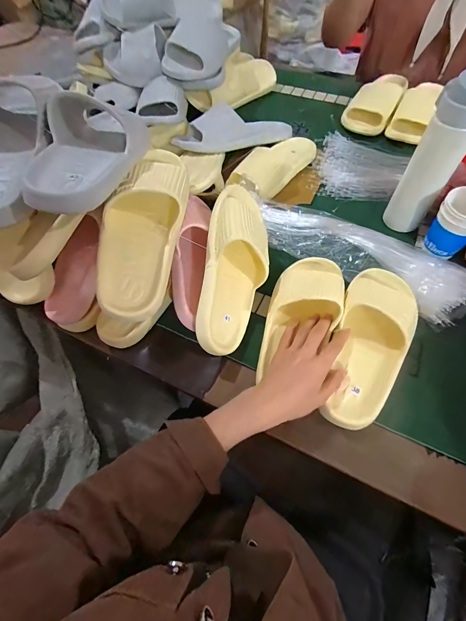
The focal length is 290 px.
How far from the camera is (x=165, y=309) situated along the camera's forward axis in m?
0.469

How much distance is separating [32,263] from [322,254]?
1.412 feet

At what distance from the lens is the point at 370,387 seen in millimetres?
381

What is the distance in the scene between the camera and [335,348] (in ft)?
1.252

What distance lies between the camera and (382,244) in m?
0.494

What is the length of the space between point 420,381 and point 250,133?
58.4 centimetres

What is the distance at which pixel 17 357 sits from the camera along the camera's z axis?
715mm

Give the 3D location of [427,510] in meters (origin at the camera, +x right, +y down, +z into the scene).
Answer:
(0.221, 0.228, 0.334)

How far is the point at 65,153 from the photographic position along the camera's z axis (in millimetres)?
347

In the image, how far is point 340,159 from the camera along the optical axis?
62.9cm

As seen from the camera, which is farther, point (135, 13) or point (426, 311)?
point (135, 13)

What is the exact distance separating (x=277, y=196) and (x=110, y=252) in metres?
0.382

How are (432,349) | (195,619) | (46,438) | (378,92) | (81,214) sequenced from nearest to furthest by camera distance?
(195,619)
(81,214)
(432,349)
(46,438)
(378,92)

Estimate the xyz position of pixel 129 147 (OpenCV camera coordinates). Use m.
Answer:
(-0.133, -0.210, 0.378)

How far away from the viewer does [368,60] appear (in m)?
0.914

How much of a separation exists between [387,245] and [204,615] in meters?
0.514

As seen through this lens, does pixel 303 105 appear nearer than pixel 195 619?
No

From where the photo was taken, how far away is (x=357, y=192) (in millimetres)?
598

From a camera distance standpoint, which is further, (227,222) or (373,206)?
(373,206)

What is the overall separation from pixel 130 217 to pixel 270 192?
307mm

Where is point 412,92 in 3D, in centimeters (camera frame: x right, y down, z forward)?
(41.8, -50.7, 68.3)

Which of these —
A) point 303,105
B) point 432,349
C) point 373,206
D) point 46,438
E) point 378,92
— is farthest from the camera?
point 303,105

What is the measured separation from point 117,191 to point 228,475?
43.9cm
